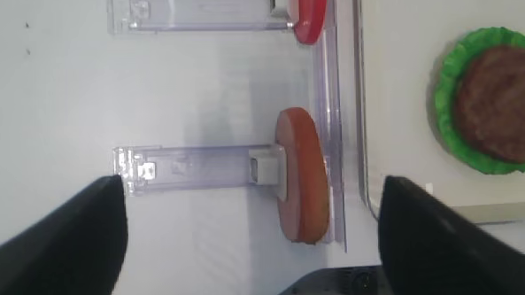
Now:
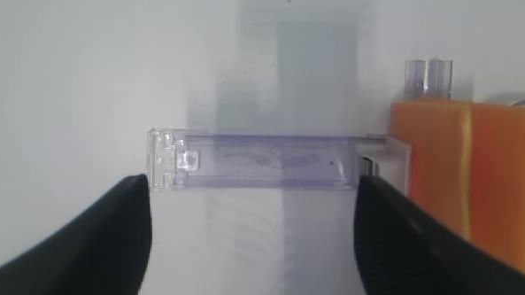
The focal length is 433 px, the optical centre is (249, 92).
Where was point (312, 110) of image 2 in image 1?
out of view
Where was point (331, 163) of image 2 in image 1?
out of view
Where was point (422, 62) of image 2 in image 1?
out of view
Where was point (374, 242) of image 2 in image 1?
on the gripper
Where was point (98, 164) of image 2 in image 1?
out of view
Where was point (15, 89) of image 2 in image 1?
out of view
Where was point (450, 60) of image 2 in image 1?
out of view
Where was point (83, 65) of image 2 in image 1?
out of view
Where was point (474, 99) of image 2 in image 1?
out of view
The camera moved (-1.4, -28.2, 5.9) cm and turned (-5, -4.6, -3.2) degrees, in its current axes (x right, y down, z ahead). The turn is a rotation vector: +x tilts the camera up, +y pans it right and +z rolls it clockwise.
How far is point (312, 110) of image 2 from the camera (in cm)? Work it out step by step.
Match in image 1: out of view, so can't triangulate
Depth by eye ≈ 28.2 cm
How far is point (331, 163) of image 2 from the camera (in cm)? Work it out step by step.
Match in image 1: out of view, so can't triangulate
Depth by eye ≈ 28.5 cm
